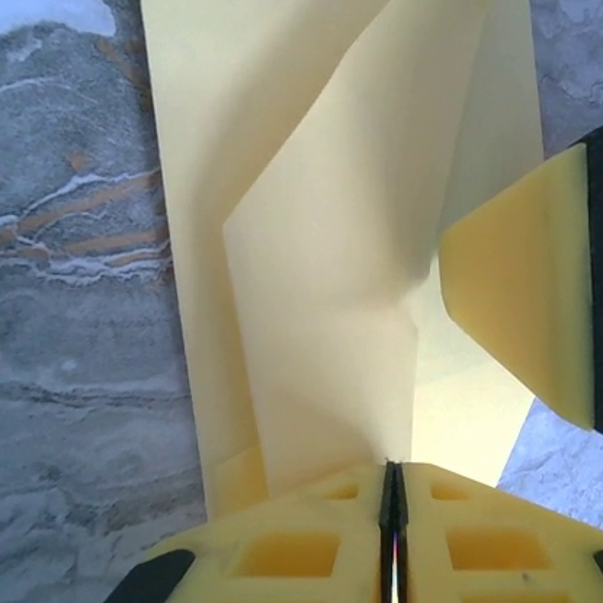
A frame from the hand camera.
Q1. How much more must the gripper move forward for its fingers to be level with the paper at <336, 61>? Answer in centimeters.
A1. 4.4 centimeters.

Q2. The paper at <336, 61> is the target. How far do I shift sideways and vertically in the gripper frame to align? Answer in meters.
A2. 0.011 meters left / 0.063 meters up.

